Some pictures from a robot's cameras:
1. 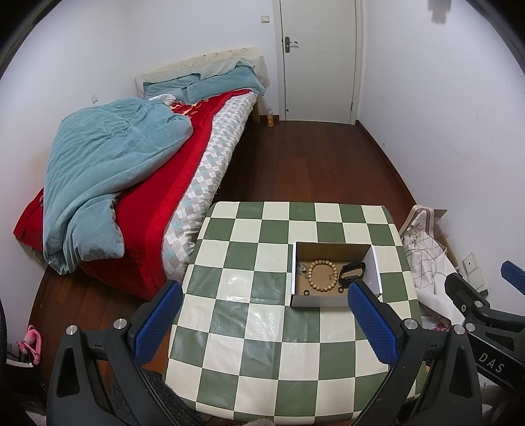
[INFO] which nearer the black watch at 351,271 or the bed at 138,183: the black watch
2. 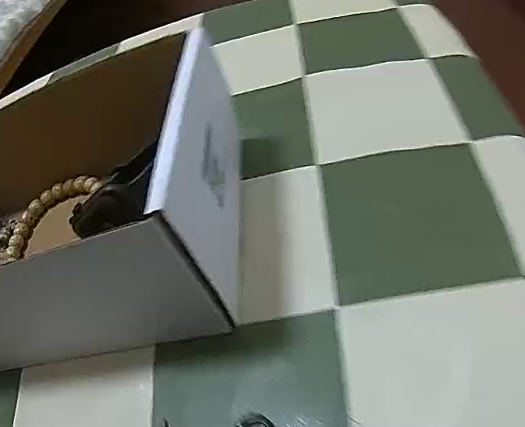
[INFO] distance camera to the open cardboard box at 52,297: 16.1 cm
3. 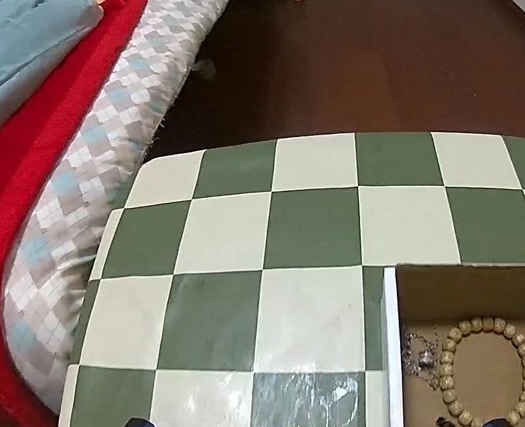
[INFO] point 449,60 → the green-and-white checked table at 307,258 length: 129.2 cm
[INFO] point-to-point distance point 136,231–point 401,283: 25.1 cm
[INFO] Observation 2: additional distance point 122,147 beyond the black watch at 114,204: 5.9 cm
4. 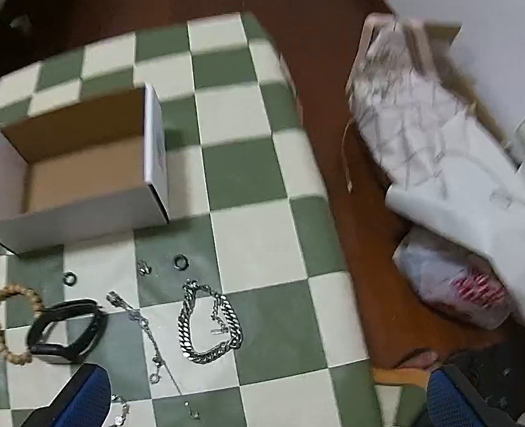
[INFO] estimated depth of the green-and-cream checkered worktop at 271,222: 35.9 cm
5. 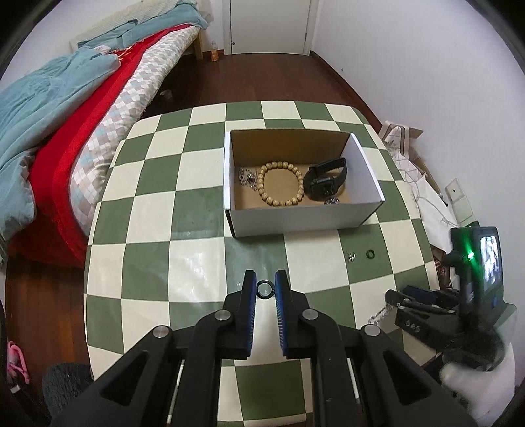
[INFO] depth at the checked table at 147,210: 26.8 cm
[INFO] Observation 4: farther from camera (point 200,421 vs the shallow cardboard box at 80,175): the shallow cardboard box at 80,175
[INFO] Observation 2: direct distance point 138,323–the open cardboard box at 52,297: 3.5 cm
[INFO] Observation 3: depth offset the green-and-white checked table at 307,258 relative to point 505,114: -72.1 cm
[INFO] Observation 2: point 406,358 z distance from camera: 15.8 cm
